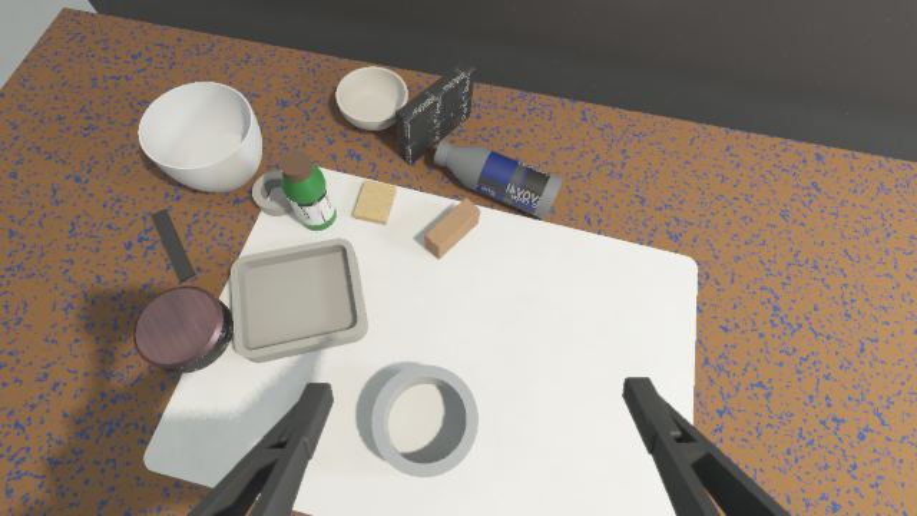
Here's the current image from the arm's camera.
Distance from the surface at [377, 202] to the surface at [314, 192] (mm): 90
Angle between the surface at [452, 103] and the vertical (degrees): 0
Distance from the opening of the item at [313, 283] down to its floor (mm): 20
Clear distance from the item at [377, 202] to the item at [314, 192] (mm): 21
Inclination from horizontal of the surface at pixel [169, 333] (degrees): 0
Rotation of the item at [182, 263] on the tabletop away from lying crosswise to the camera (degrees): 58
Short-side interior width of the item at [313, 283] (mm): 98
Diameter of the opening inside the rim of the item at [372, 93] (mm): 84
